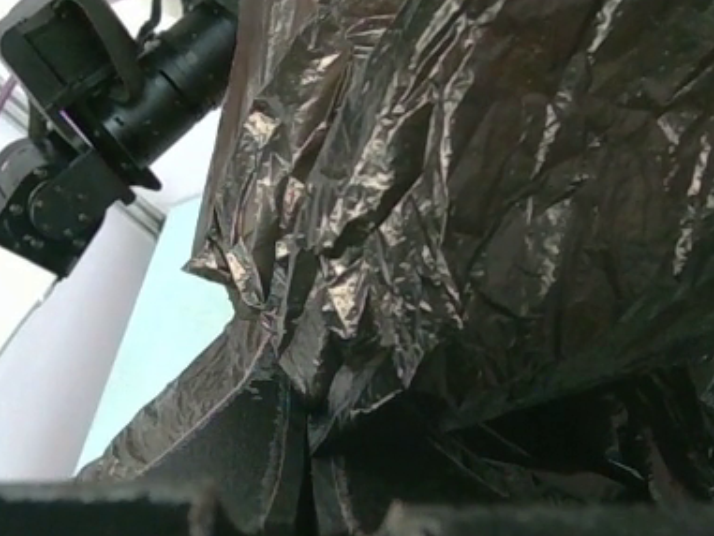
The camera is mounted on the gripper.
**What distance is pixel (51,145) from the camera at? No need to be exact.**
46 centimeters

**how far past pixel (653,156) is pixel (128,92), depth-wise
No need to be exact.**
37 centimeters

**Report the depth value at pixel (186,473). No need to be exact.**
8 centimeters

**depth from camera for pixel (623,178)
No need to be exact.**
10 centimeters

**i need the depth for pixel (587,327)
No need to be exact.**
10 centimeters

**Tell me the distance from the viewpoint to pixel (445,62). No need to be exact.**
10 centimeters

